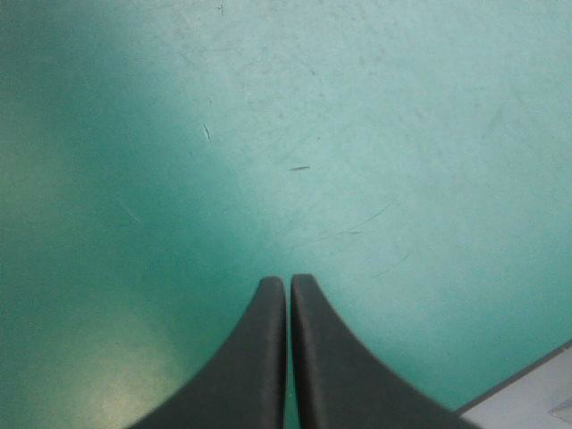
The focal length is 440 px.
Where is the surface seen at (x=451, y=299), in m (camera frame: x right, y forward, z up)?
(0.073, 0.193, -0.047)

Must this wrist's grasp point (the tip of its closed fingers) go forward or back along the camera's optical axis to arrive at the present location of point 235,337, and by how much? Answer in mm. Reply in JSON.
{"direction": "back", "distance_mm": 34}

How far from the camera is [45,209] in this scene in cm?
20.8

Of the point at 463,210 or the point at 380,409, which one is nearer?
the point at 380,409

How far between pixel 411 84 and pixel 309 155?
60 mm

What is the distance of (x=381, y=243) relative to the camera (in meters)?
0.20

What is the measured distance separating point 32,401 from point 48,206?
0.09 meters

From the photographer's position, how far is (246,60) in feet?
0.72

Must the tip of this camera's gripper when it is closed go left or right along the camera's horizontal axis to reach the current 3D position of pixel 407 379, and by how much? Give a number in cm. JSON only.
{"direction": "right", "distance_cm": 5.1}

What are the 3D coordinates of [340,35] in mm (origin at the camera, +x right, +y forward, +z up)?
(28, 219, 78)

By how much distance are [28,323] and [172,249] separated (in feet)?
0.23

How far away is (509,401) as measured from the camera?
0.18 metres

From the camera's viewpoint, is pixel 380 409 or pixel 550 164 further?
pixel 550 164

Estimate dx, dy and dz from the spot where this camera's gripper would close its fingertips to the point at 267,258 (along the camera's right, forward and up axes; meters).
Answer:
(-0.008, 0.079, 0.002)

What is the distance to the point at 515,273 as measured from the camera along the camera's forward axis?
19.4 centimetres

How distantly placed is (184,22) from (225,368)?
0.19 m

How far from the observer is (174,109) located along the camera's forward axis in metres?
0.21

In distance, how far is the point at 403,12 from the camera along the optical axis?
0.721ft

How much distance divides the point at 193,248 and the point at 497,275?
13.5 cm

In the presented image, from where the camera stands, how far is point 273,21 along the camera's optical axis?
0.728ft

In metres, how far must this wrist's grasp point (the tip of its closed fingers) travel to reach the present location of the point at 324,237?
0.08

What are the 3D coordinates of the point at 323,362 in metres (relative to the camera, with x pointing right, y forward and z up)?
(0.007, 0.076, -0.029)

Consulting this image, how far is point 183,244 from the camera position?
0.663 feet

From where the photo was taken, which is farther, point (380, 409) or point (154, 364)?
point (154, 364)

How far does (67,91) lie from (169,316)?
4.72 inches
